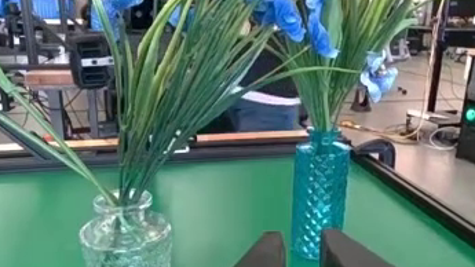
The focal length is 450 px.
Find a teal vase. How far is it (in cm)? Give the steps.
Position in the image: (320, 194)
Edges: (315, 261), (324, 132)
Span in the image = √((324 - 315)² + (261 - 132)²) = 129 px
Actual span ≈ 13.0 cm
Depth = focal length · actual span / span in the image = 450 · 13.0 / 129 = 45.3 cm
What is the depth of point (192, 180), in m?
0.666
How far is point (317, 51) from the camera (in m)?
0.305
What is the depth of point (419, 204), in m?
0.579
